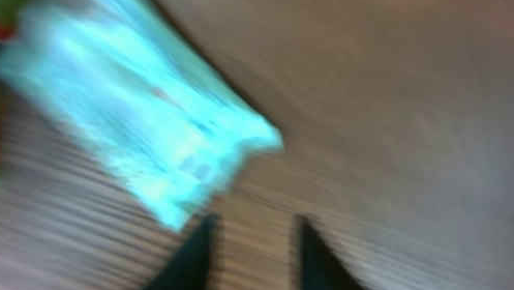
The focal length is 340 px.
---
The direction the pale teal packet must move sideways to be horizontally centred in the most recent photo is right.
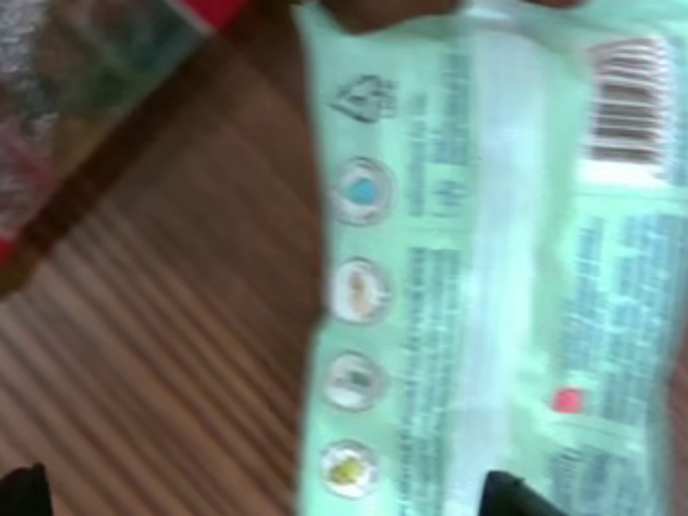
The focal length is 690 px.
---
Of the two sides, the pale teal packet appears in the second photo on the right.
